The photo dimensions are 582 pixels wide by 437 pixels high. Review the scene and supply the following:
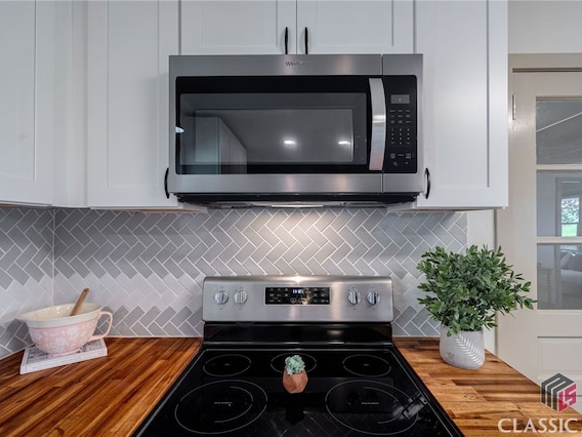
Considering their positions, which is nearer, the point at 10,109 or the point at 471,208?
the point at 10,109

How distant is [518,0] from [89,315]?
2233mm

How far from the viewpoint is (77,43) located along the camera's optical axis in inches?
40.8

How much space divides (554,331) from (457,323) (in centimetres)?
81

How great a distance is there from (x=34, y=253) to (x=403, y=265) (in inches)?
59.4

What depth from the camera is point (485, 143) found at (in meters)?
0.99

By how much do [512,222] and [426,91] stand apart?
805 mm

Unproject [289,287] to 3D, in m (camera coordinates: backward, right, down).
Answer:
(-1.21, 0.00, 0.28)

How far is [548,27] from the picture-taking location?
137cm

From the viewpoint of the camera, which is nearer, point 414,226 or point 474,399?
point 474,399

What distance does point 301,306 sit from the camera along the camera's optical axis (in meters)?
1.20

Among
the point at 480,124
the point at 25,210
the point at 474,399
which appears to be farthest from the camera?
the point at 25,210

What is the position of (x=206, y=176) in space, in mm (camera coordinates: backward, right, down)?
(-955, -264, -130)

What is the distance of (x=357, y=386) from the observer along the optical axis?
36.8 inches

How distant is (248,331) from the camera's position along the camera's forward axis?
48.1 inches

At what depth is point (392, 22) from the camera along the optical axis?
3.26ft

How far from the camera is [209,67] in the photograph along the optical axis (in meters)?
0.96

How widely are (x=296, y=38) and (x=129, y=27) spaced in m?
0.56

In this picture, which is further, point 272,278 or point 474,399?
point 272,278

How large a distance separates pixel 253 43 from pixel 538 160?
137 centimetres

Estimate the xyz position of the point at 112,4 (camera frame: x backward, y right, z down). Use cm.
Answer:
(-102, -60, -71)

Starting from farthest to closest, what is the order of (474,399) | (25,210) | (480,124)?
(25,210) → (480,124) → (474,399)

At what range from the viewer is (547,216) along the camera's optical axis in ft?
4.57
